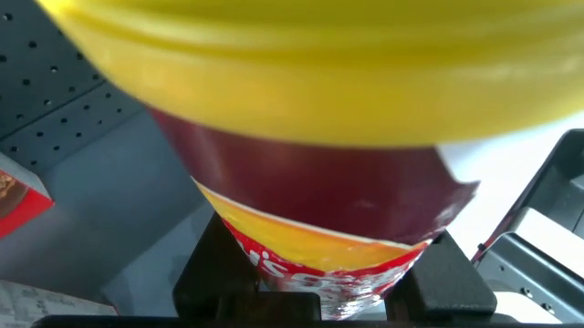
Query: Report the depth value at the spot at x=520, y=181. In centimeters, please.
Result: It's about 44.6 centimeters away.
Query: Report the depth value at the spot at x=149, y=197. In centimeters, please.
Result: It's about 30.6 centimeters away.
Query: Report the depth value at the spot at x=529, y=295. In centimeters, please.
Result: It's about 35.9 centimeters away.
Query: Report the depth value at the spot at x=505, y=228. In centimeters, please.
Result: It's about 38.8 centimeters away.
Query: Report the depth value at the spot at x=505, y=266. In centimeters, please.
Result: It's about 37.8 centimeters away.
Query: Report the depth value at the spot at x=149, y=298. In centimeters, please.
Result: It's about 25.1 centimeters away.
